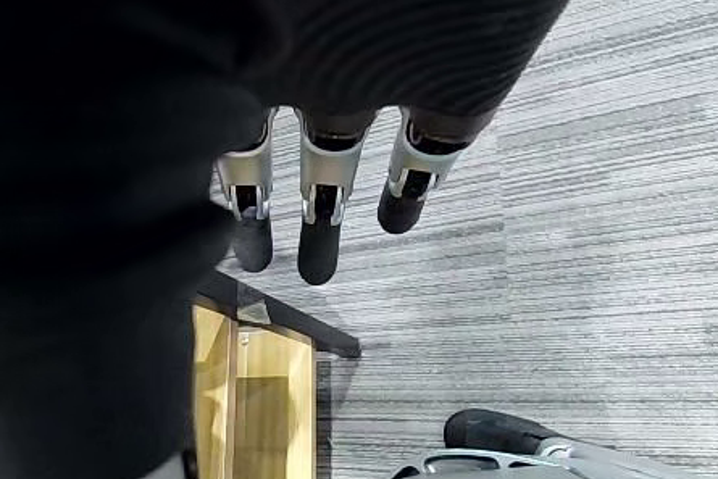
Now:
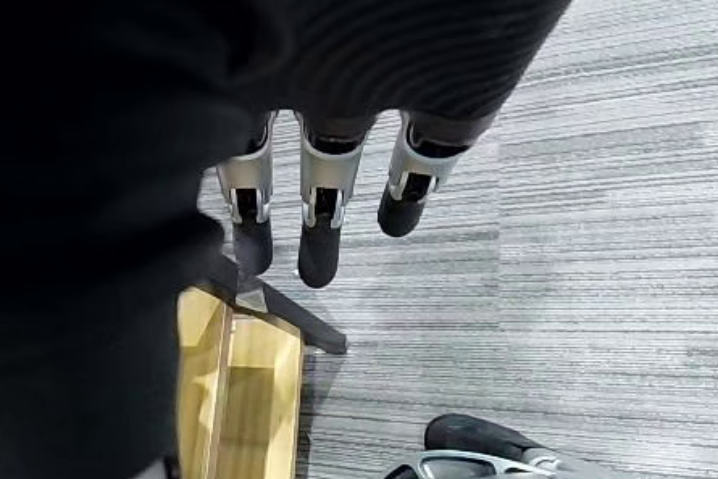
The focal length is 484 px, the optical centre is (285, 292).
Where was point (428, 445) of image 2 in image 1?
[448, 442]
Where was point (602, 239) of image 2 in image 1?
[609, 222]
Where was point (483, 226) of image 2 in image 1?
[486, 219]
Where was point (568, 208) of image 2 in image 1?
[572, 194]
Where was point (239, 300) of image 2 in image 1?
[241, 314]
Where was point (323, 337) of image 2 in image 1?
[335, 342]
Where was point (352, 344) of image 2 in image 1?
[365, 346]
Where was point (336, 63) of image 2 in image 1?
on the gripper
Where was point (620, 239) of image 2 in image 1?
[627, 220]
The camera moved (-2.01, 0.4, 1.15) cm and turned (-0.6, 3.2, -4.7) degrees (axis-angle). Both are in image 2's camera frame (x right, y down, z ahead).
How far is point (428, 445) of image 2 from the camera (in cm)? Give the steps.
In image 1: (448, 442)
Lens distortion: small
With the camera's turn undone = (448, 442) rotated by (0.6, -3.2, 4.7) degrees = (406, 446)
Parallax in x = 406 - 428 = -22 px
Pixels from centre = 406 - 285 = 121 px
Depth = (focal length * move right - pixels from centre * move ahead) / parallax = (484 * (-2.01) - 121 * 1.15) / (-22) = (-972.84 - 139.15) / (-22) = -1111.99 / (-22) = 50.5 cm
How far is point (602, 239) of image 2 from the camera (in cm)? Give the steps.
In image 1: (609, 222)
Lens distortion: small
With the camera's turn undone = (609, 222) rotated by (0.6, -3.2, 4.7) degrees = (576, 244)
Parallax in x = 576 - 602 = -26 px
Pixels from centre = 576 - 285 = 291 px
Depth = (focal length * move right - pixels from centre * move ahead) / parallax = (484 * (-2.01) - 291 * 1.15) / (-26) = (-972.84 - 334.65) / (-26) = -1307.49 / (-26) = 50.3 cm
